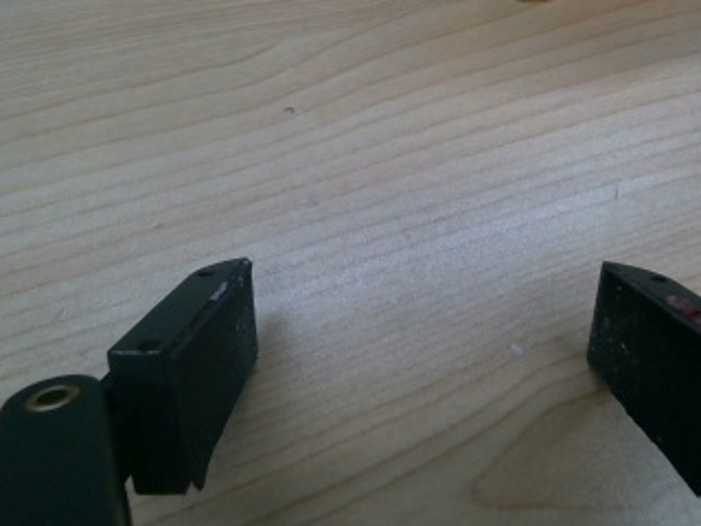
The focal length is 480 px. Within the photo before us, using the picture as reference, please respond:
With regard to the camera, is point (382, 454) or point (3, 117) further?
point (3, 117)

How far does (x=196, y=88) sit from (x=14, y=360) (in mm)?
82

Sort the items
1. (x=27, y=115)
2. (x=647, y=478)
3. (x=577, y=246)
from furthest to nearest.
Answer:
1. (x=27, y=115)
2. (x=577, y=246)
3. (x=647, y=478)

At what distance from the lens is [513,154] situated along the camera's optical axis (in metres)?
0.123

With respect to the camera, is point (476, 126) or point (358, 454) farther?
point (476, 126)

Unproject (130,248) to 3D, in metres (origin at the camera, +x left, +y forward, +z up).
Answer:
(0.052, 0.117, 0.003)

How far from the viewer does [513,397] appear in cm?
9.8

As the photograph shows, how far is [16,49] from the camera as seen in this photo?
0.146 metres

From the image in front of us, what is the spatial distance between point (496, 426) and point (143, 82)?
0.427 feet

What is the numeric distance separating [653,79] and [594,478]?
0.111 metres

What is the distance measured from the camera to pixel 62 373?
0.105 meters

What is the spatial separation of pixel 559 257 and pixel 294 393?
0.068 metres

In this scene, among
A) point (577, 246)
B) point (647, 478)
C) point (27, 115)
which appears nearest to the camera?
point (647, 478)

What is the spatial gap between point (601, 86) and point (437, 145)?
0.172 feet

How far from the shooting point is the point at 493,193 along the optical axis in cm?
11.8

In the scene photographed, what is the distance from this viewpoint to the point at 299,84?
0.136m

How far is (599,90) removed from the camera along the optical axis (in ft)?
0.427

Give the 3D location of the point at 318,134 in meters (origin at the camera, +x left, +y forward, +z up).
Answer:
(0.008, 0.128, 0.034)

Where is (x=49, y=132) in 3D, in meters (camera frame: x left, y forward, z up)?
(0.081, 0.132, 0.035)

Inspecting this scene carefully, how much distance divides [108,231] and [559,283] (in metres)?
0.109

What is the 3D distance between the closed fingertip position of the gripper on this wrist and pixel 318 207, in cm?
3.3

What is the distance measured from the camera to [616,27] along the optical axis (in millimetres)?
140

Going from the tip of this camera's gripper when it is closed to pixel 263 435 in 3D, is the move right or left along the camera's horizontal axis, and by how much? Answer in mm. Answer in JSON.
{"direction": "left", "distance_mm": 34}

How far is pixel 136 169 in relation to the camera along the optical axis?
126 mm

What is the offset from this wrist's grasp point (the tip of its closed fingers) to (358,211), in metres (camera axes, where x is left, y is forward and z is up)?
(0.014, 0.005, 0.020)

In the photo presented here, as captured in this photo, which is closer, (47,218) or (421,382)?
(421,382)

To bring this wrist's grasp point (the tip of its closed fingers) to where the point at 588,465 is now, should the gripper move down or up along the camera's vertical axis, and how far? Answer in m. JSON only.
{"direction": "down", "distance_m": 0.033}
